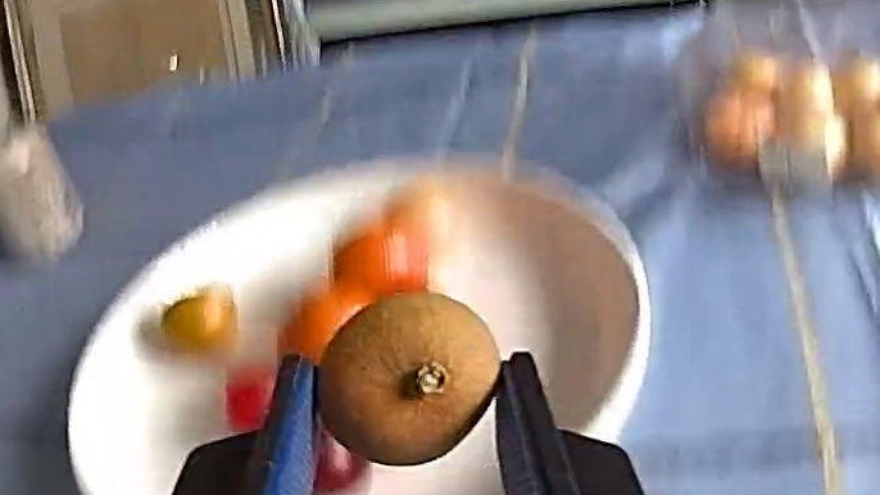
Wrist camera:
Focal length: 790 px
> Tell me: the white bowl @ (554, 273) or the small brown fruit @ (404, 378), which is nearer the camera? Reply in plain English.
The small brown fruit is closer.
